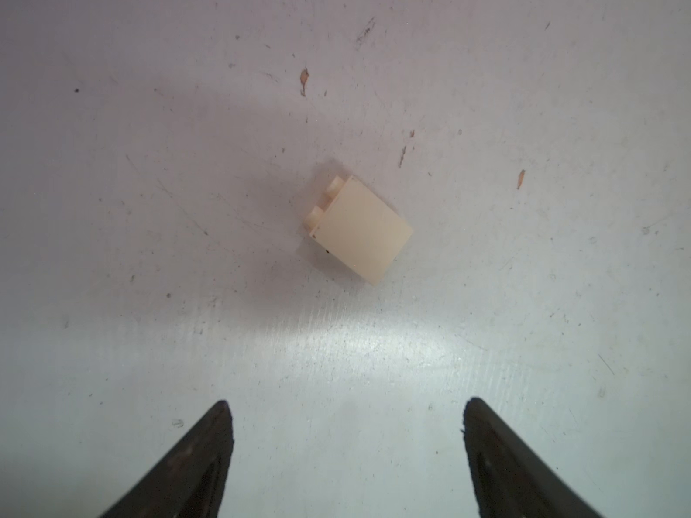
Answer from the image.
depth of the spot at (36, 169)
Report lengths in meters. 0.117m
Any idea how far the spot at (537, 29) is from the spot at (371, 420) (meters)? 0.209m
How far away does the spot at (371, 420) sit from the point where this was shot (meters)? 0.165m
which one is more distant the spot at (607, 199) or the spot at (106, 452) The spot at (607, 199)
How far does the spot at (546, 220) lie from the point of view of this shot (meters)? 0.165m
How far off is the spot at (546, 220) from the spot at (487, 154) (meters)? 0.051m
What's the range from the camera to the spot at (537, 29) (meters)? 0.145m
